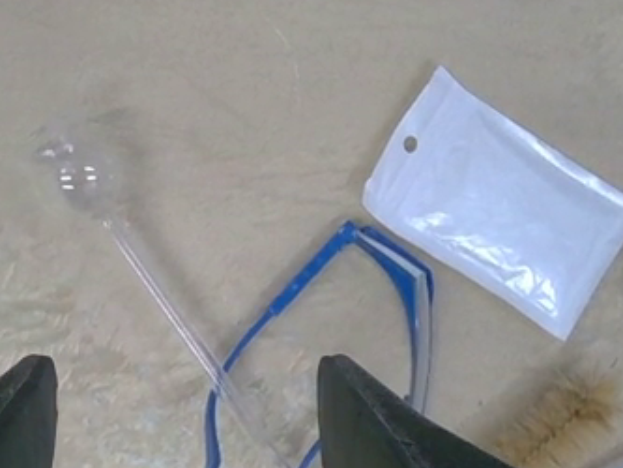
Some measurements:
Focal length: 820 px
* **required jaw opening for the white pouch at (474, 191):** 5.8 cm.
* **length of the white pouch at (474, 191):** 9.6 cm.
